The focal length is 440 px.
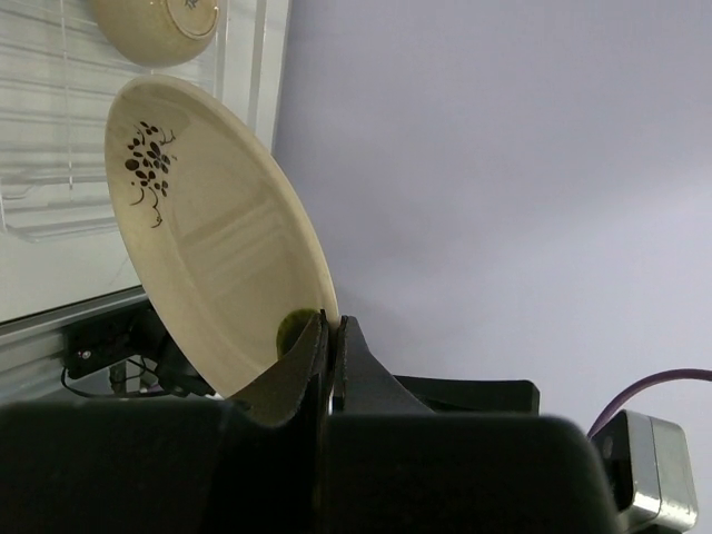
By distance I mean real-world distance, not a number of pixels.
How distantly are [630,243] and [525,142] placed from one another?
0.609 feet

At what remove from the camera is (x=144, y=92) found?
15.8cm

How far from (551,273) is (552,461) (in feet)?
2.065

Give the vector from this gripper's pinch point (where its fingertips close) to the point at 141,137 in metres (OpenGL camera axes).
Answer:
(-0.082, 0.073, -0.030)

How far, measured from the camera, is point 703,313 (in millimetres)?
538

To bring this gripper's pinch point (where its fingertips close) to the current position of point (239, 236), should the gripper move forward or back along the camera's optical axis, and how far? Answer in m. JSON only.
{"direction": "forward", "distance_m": 0.026}

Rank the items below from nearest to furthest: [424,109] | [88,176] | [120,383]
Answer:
[88,176] < [120,383] < [424,109]

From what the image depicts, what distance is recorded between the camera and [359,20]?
0.643 m

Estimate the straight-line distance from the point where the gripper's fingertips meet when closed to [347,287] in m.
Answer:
0.615

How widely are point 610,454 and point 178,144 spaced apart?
229 millimetres

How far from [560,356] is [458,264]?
196 millimetres

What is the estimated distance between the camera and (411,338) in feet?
2.398

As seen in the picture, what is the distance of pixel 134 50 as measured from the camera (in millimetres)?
390

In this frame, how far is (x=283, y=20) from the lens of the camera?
25.08 inches

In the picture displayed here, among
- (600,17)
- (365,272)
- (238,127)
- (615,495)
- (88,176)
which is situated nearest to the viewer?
(238,127)

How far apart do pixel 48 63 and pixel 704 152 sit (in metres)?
0.693

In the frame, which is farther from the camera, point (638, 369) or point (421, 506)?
point (638, 369)

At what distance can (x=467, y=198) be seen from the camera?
632 mm

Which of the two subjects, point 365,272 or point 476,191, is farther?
point 365,272

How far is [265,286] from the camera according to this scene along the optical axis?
177mm

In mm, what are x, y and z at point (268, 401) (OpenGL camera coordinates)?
(-15, -23, -76)

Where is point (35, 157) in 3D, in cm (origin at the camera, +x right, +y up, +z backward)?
(-30.1, 10.6, -40.5)

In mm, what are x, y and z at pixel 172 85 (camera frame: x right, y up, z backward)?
(-61, 62, -146)

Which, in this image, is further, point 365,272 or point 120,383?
point 365,272

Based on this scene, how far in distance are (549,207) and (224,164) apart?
1.730 ft

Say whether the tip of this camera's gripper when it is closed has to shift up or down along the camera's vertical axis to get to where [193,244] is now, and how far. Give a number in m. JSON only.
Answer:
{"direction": "up", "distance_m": 0.030}

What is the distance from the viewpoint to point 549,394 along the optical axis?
649 mm
